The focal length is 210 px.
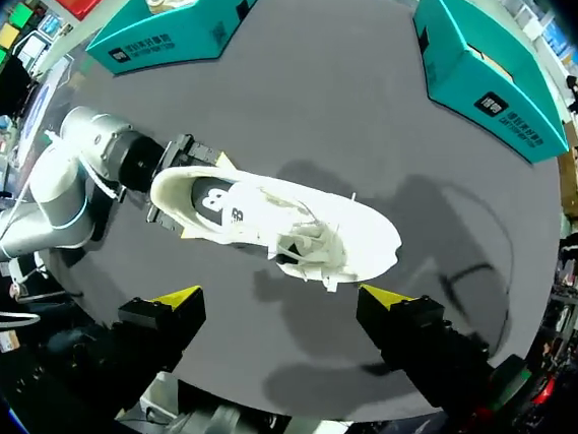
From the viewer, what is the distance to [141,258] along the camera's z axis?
30.5 cm

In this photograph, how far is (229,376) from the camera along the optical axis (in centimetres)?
28.2

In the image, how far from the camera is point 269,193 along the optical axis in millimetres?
213

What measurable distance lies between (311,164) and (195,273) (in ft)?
0.769

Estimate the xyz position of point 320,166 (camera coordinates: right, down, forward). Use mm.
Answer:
(44, -70, 291)

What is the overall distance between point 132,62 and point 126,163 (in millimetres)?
377

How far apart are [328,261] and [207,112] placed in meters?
0.297

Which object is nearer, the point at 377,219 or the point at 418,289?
the point at 377,219

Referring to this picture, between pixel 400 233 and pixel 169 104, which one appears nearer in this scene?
pixel 400 233

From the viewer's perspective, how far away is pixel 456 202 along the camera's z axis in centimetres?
26.8

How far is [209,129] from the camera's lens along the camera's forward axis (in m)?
0.308

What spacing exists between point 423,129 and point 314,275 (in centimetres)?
28.3

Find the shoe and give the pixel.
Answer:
(286, 223)

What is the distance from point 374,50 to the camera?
293 millimetres

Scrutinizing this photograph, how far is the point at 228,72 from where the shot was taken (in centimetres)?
31.3

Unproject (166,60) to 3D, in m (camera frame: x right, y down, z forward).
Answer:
(-0.262, -0.338, 0.316)

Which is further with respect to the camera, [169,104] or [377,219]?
[169,104]

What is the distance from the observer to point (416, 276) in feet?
0.884
